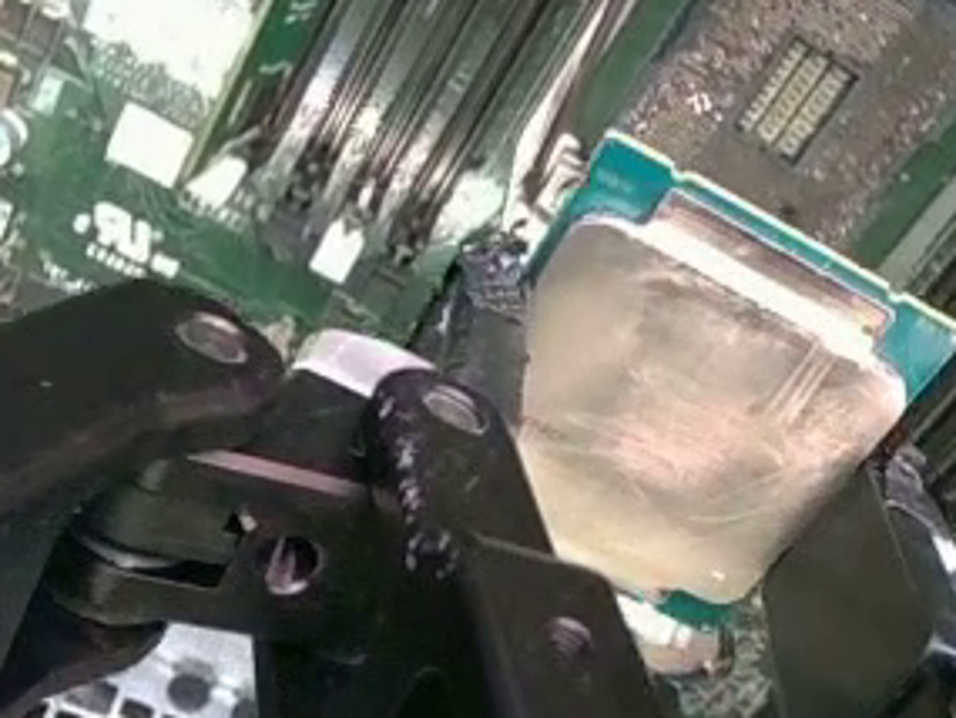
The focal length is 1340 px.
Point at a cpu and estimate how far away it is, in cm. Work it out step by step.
Location: (709, 394)
Edge pixels: (528, 301), (837, 484)
Apparent span = sqrt((837 - 528)^2 + (484 - 301)^2) = 359 px
Actual span: about 4.1 cm
Depth = focal length * actual span / apparent span = 1340 * 4.1 / 359 = 15.3 cm
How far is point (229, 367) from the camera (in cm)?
10.1
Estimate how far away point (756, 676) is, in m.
0.315
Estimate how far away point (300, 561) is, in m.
0.108
